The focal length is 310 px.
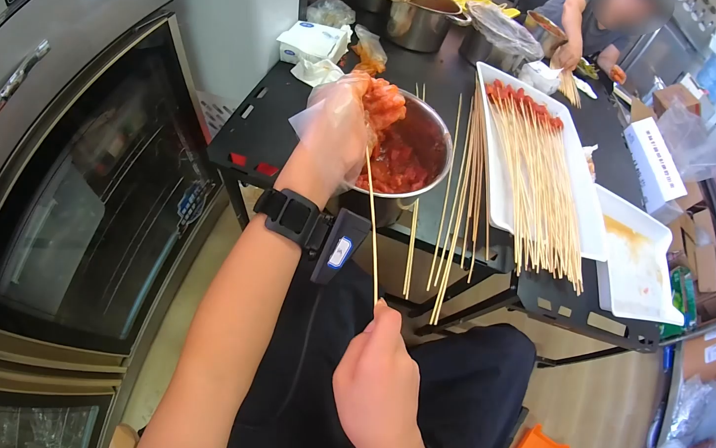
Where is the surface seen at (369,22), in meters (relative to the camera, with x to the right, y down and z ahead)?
(0.035, -0.520, 0.661)

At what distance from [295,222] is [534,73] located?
697 millimetres

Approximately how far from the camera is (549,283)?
1.300 feet

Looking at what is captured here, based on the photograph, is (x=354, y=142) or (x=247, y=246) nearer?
(x=247, y=246)

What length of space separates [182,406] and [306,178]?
0.660 ft

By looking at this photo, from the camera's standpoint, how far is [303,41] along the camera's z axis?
0.463m

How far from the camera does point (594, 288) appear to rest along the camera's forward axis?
0.406m

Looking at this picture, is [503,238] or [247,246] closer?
[247,246]

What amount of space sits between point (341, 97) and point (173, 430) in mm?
296

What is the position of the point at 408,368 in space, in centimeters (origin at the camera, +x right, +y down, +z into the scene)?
(3.7, 10.5, 20.2)

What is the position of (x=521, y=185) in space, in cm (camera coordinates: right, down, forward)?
(25.8, -6.1, 42.9)

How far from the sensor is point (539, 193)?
1.410 ft

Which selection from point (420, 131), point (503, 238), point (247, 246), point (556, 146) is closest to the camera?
point (247, 246)

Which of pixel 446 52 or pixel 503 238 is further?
pixel 446 52

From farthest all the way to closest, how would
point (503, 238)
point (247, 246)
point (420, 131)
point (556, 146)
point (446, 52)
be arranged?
point (446, 52) > point (556, 146) > point (503, 238) > point (420, 131) > point (247, 246)

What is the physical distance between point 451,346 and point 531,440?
0.664 metres

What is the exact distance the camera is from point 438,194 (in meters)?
0.425

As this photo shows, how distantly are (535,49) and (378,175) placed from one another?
52.3 centimetres

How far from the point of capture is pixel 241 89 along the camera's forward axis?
0.523 metres

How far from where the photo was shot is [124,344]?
0.519m

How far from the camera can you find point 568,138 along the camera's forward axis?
1.665ft

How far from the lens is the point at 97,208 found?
381 millimetres

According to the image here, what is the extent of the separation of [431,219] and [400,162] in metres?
0.088
